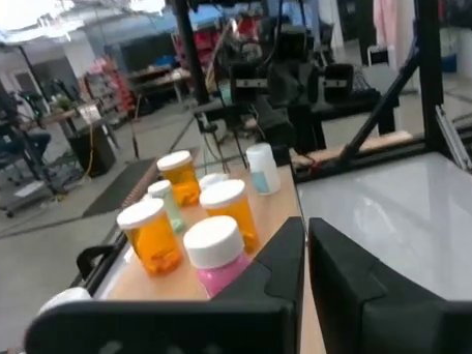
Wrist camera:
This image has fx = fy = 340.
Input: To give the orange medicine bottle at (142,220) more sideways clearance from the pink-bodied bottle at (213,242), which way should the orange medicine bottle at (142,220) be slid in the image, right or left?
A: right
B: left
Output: B: left
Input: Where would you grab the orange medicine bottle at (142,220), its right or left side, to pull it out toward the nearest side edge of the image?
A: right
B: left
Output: B: left
